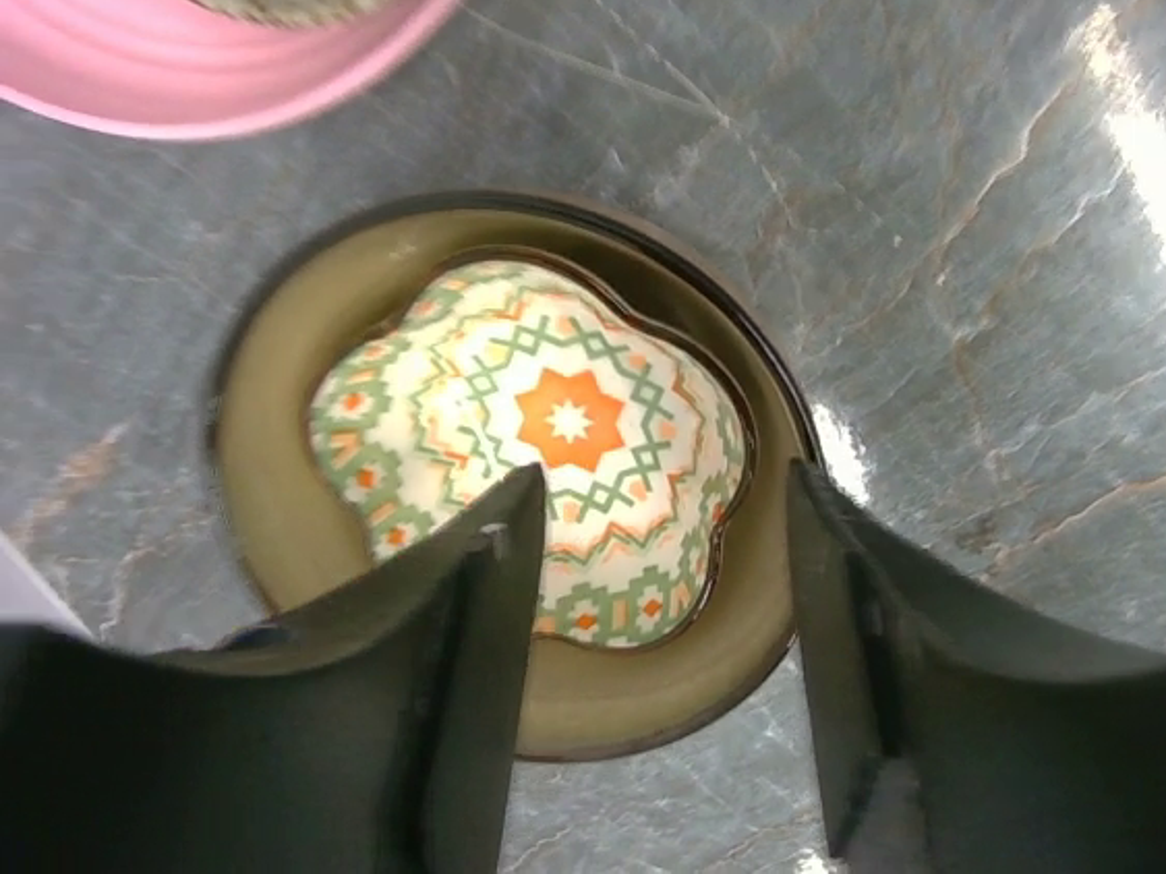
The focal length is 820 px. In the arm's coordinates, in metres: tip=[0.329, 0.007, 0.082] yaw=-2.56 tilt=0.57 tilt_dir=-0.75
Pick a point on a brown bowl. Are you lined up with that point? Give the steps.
Brown bowl: at (595, 703)
Going straight down, the gripper lands at: (695, 403)
Gap right in the image: about -0.020 m
Gap up in the image: about -0.066 m
Image right, in the arm's axes = (cos(yaw), sin(yaw)) = (cos(-2.56), sin(-2.56)) = (-0.836, -0.549)
Image up, in the arm's axes = (-sin(yaw), cos(yaw)) = (0.549, -0.836)
Move = gap right * image right + gap up * image up = -0.020 * (-0.836, -0.549) + (-0.066) * (0.549, -0.836) = (-0.020, 0.066) m
New position = tip + move = (0.329, 0.007) + (-0.020, 0.066) = (0.309, 0.073) m
Length of the move = sqrt((-0.020)^2 + 0.066^2) = 0.069 m
Lined up (within 0.02 m)? 0.069 >= 0.02, so no
